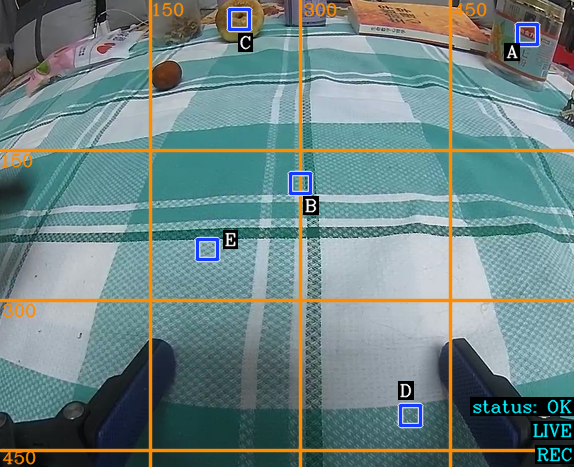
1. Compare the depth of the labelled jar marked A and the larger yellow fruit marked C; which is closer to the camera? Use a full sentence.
Of the labelled jar marked A and the larger yellow fruit marked C, the camera is closer to the labelled jar.
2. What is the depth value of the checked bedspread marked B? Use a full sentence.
The checked bedspread marked B appears at a camera distance of 16.9 cm.
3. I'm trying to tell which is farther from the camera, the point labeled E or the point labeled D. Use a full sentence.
In terms of distance to the camera, between the point labeled E and the point labeled D the larger belongs to the point labeled E.
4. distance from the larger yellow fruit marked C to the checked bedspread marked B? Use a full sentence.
The distance separating the larger yellow fruit marked C and the checked bedspread marked B is roughly 31.2 cm.
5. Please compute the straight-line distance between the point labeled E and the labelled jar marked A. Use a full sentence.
The straight-line distance between the point labeled E and the labelled jar marked A is 40.9 cm.
